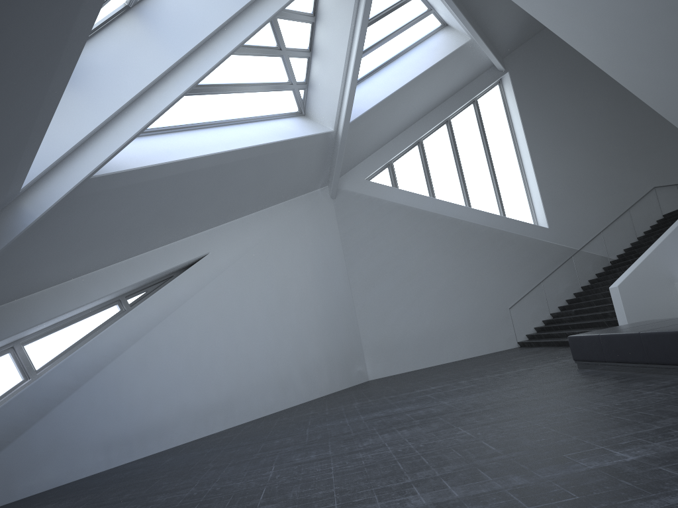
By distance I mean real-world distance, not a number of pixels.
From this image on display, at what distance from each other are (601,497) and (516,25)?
19.7m

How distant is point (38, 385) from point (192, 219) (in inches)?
183

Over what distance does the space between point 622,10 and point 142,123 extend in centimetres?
934

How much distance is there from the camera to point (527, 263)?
64.7 ft

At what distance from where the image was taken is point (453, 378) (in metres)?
12.7

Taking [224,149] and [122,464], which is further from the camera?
[224,149]

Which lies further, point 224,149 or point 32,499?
point 224,149

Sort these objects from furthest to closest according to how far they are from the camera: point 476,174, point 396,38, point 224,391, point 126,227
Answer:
point 476,174
point 396,38
point 224,391
point 126,227

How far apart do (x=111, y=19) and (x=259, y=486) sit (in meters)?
6.91

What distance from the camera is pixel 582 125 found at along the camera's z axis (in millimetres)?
21702

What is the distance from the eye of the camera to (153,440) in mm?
10017

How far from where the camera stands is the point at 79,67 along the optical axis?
8.37 meters

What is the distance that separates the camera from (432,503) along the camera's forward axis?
4069 millimetres

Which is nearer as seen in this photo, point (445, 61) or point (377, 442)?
point (377, 442)

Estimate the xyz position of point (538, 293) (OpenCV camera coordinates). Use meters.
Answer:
(6.67, 1.32, 19.62)

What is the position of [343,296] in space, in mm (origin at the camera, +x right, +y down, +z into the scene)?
(145, 1247, 17142)

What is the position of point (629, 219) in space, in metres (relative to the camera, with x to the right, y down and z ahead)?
(10.62, -1.27, 21.47)

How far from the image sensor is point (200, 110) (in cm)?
1238

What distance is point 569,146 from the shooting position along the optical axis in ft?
69.9

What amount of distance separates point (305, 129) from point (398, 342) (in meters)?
6.94

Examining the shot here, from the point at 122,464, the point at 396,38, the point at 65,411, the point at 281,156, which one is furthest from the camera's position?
the point at 396,38

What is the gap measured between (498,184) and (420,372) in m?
7.91

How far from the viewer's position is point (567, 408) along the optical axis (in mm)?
6617
